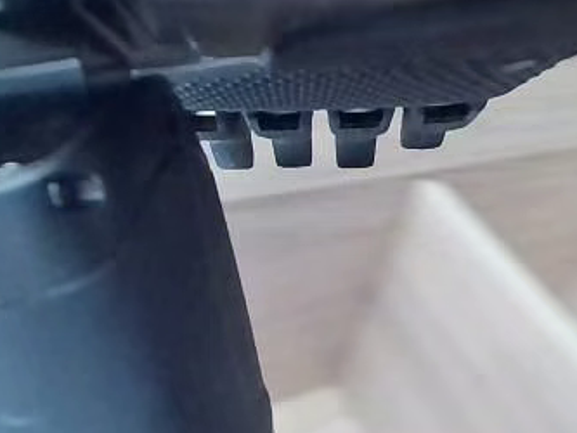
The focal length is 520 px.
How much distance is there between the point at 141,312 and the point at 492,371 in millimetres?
386

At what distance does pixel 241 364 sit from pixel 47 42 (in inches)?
1.94

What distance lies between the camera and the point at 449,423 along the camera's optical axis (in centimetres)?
44.5

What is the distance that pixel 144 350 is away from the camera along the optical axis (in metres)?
0.060

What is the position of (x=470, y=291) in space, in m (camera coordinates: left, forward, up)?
(-0.139, 0.398, -0.058)

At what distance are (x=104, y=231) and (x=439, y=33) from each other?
0.041 metres

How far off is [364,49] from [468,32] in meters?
0.011

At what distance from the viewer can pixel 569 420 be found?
0.334 meters

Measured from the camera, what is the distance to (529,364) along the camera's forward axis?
1.175 feet

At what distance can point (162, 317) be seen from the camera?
0.061 metres

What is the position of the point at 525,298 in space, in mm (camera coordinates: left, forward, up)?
(-162, 355, -57)

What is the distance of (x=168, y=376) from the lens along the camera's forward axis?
6.2cm

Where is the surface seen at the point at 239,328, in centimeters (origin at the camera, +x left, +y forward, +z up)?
(0.7, 7.8, -1.7)

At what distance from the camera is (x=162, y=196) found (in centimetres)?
6.1

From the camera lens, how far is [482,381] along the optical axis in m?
0.400

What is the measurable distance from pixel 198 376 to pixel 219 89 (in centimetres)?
3.7

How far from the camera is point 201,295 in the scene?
0.066 meters

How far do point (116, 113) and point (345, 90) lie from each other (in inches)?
1.22
